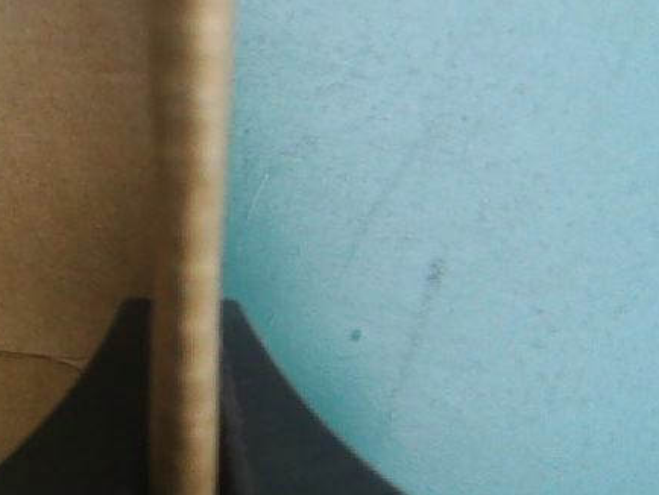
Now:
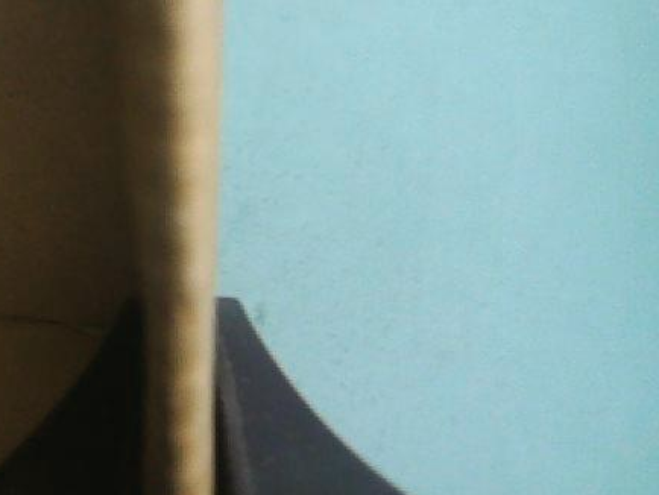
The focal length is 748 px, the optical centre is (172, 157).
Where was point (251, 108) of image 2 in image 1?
out of view
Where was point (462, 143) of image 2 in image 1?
out of view
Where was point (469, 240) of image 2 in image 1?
out of view
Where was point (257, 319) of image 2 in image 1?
[433, 274]
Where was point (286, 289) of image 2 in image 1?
[480, 238]
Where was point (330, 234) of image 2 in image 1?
[558, 168]
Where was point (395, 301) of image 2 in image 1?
[645, 269]
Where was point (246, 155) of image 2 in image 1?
[445, 49]
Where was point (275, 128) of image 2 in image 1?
[495, 10]
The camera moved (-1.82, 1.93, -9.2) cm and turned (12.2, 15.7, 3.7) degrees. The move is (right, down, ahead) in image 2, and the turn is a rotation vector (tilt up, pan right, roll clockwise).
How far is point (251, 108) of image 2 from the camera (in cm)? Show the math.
Same point in image 1: out of view, so can't triangulate
Depth by eye ≈ 40.4 cm
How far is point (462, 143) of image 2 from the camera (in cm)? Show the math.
Same point in image 1: out of view, so can't triangulate
Depth by eye ≈ 42.7 cm
